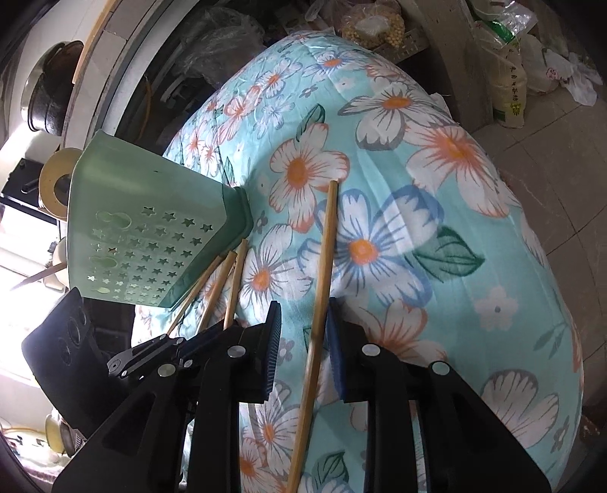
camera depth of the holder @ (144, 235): 149 mm
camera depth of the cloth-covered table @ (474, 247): 73 mm
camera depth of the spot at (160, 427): 42 mm
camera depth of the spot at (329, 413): 100 mm
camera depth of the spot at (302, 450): 98 mm
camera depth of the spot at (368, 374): 71 mm
